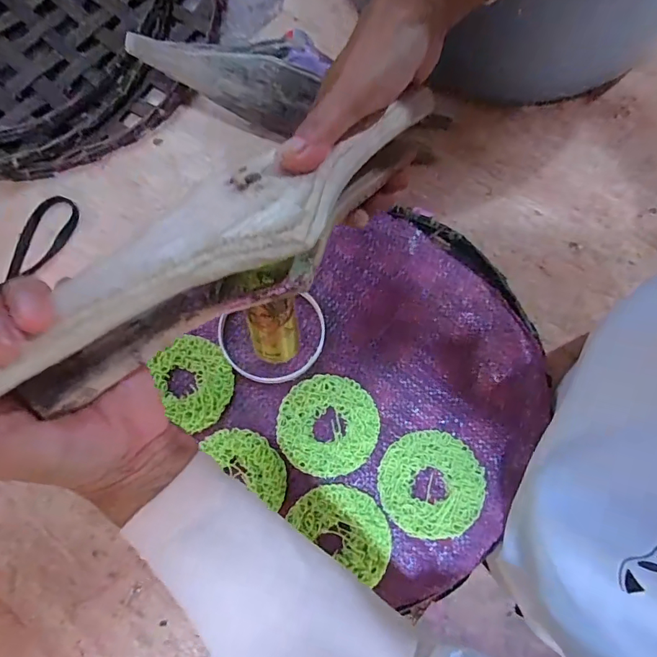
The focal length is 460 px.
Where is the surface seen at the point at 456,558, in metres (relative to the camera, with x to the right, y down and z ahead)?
(0.096, 0.173, 0.330)

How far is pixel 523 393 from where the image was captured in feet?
1.22

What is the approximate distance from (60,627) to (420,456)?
30.8 cm

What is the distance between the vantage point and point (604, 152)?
1.534 feet

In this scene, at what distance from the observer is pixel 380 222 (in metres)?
0.42

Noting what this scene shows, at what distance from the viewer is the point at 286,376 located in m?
0.38

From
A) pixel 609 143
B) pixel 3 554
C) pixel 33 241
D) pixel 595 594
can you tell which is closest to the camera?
pixel 595 594

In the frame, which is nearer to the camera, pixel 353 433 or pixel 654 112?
pixel 353 433

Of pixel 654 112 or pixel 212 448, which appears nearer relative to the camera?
pixel 212 448

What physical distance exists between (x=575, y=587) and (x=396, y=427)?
6.70 inches

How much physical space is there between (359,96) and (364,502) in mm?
269

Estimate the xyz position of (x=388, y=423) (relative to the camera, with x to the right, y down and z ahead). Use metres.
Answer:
(0.048, 0.079, 0.368)

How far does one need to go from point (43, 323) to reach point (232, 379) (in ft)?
0.67

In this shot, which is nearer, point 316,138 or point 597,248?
point 316,138

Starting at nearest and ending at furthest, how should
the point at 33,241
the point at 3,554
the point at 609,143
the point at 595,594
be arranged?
the point at 595,594 < the point at 3,554 < the point at 33,241 < the point at 609,143

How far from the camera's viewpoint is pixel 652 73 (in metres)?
0.49

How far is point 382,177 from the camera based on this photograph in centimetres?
30.4

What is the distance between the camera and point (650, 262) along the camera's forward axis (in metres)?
0.42

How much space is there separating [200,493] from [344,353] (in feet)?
0.61

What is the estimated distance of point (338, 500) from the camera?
13.40 inches

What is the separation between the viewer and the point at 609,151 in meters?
0.47

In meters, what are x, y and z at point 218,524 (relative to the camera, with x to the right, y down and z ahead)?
(-0.057, 0.101, 0.226)
